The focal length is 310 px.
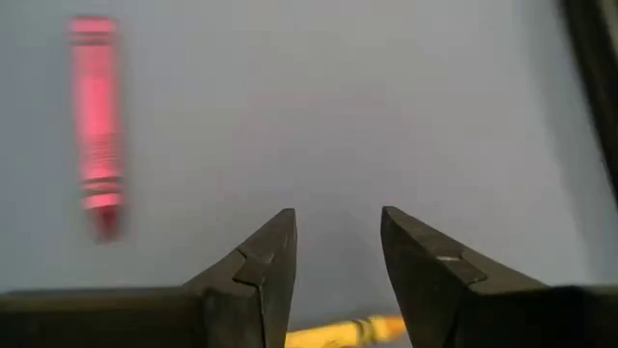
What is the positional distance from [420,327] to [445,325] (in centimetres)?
1.3

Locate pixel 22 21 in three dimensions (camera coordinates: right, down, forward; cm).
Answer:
(-12.1, -6.4, 13.3)

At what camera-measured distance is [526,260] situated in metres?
0.140

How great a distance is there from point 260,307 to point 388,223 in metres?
0.049

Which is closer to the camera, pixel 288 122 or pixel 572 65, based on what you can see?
pixel 288 122

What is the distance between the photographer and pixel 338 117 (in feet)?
0.468

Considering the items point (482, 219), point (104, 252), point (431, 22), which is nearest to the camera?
point (104, 252)

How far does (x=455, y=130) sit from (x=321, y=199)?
7.4 cm

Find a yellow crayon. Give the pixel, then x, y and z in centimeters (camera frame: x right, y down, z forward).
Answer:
(338, 333), at (1.2, 6.0, 11.7)

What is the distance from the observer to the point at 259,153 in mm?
134

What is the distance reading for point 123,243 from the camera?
4.70 inches

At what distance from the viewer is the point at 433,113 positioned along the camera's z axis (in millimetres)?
150

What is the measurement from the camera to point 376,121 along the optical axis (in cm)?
14.5

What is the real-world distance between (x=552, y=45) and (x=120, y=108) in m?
0.219

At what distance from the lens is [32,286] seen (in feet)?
0.368

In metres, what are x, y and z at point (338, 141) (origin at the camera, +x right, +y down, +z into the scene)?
(0.014, -0.014, 0.140)

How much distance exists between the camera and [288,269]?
0.291ft

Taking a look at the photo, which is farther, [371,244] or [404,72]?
[404,72]
